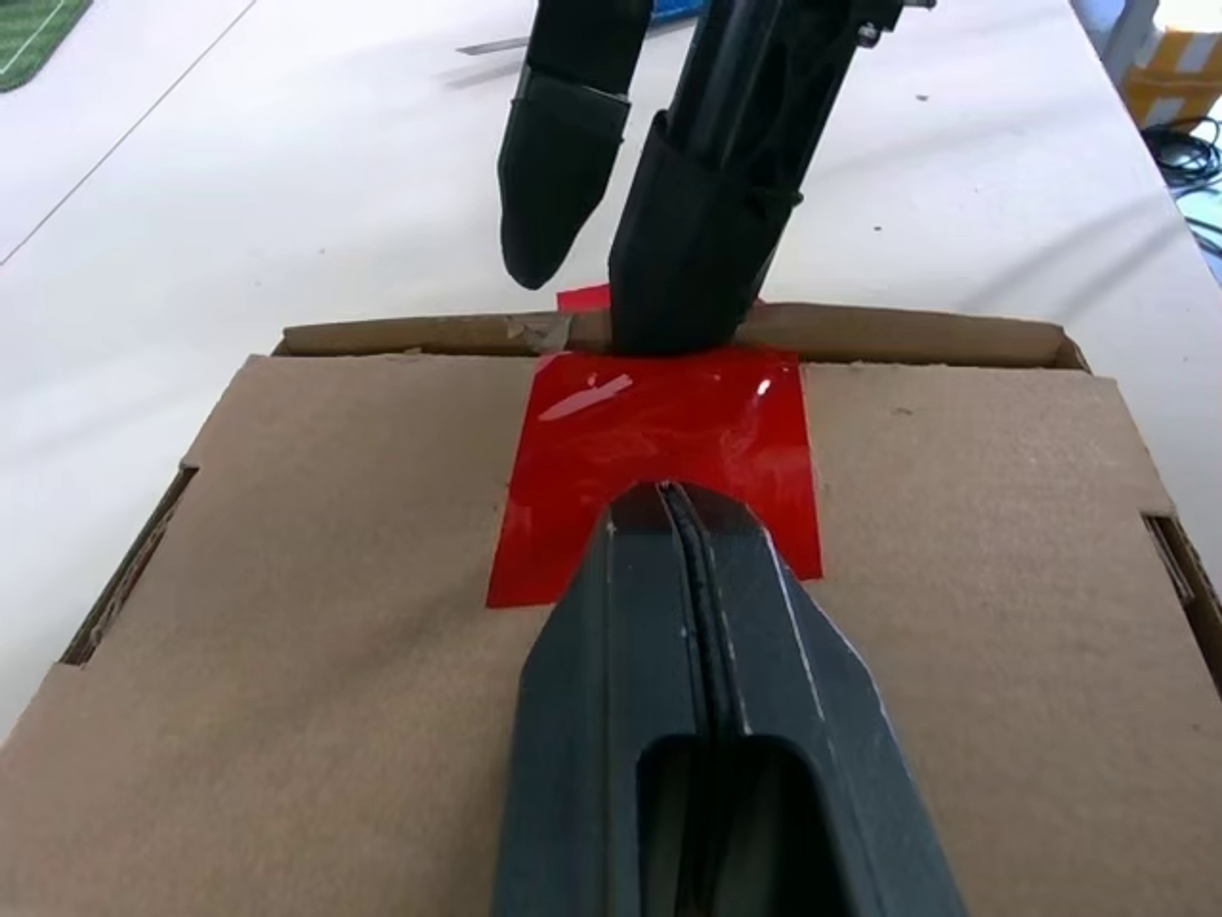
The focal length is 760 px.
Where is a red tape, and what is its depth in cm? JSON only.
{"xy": [715, 419], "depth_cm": 11.7}
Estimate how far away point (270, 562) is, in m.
0.109
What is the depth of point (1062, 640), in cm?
9.1
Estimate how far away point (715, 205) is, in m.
0.112
